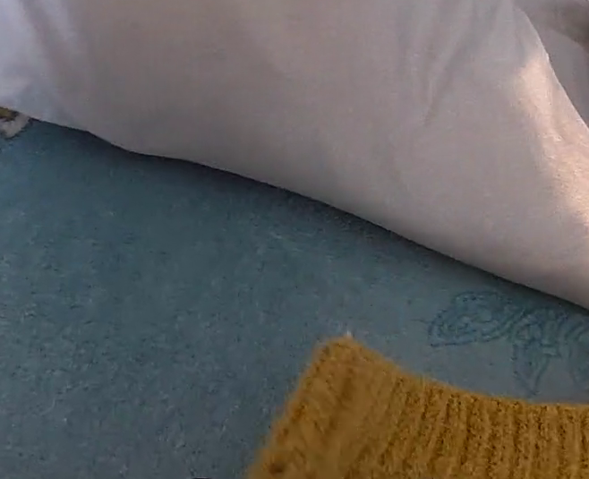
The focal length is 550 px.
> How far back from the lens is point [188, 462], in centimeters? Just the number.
14.8
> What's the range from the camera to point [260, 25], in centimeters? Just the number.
16.6
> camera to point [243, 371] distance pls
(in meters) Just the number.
0.168
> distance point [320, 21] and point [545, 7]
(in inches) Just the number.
9.2
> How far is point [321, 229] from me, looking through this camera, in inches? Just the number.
8.1
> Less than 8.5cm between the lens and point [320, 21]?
no
